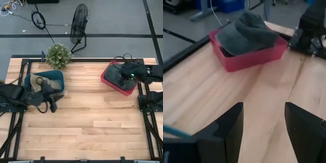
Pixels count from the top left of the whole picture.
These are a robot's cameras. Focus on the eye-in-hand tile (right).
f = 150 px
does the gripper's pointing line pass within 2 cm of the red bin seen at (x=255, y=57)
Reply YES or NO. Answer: NO
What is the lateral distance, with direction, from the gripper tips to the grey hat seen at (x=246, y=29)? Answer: left: 2.9 cm
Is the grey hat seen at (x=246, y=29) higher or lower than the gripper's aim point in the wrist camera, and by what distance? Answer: up: 5.6 cm
